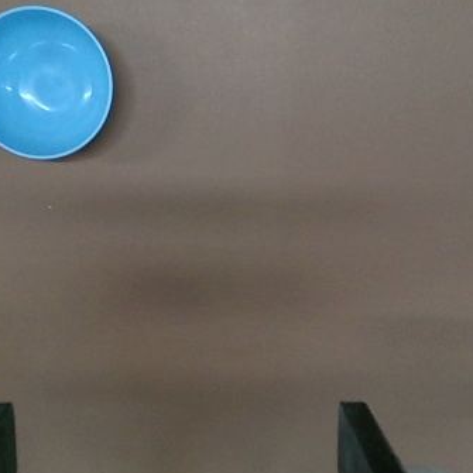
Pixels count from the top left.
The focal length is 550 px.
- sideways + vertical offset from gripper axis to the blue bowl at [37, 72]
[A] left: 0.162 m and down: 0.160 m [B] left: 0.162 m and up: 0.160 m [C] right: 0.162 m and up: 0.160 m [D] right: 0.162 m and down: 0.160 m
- B
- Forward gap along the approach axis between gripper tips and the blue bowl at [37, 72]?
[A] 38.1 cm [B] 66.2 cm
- A
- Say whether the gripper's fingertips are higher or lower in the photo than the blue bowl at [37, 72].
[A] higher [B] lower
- B
